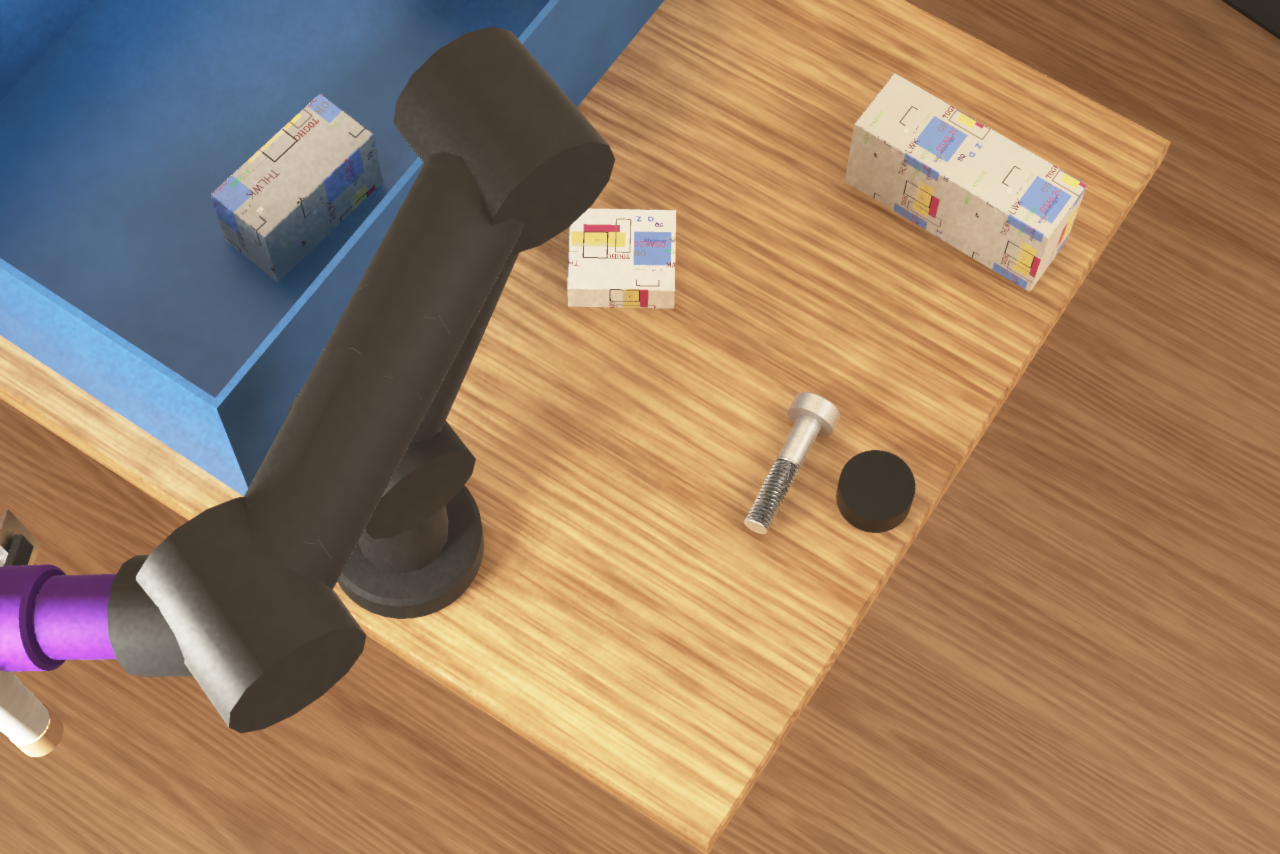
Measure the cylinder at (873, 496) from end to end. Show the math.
Real size ≈ 6.3 cm
Opposite edges: (867, 531), (883, 451)
Size in pixels = √((883 - 867)² + (531 - 451)²) = 82 px
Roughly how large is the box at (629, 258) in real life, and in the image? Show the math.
Real size ≈ 8.2 cm
Opposite edges: (569, 257), (674, 259)
Size in pixels = √((674 - 569)² + (259 - 257)²) = 105 px
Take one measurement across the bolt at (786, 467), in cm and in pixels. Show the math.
Real size ≈ 11.8 cm
Opposite edges: (755, 531), (822, 396)
Size in pixels = √((822 - 755)² + (531 - 396)²) = 151 px
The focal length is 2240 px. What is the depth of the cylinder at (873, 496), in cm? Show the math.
Distance from the camera = focal length × real size / size in pixels = 2240 × 6.3 / 82 = 172.1 cm
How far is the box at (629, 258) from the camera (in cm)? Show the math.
Distance from the camera = focal length × real size / size in pixels = 2240 × 8.2 / 105 = 174.9 cm
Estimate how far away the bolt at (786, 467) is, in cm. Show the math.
Distance from the camera = focal length × real size / size in pixels = 2240 × 11.8 / 151 = 175.0 cm
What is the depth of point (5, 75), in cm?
183.6
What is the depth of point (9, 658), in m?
1.266
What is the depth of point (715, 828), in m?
1.602
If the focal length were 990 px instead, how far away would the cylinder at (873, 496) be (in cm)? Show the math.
Distance from the camera = focal length × real size / size in pixels = 990 × 6.3 / 82 = 76.1 cm
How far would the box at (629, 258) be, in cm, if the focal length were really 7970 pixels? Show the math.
Distance from the camera = focal length × real size / size in pixels = 7970 × 8.2 / 105 = 622.4 cm
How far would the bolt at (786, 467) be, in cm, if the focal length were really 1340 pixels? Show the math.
Distance from the camera = focal length × real size / size in pixels = 1340 × 11.8 / 151 = 104.7 cm
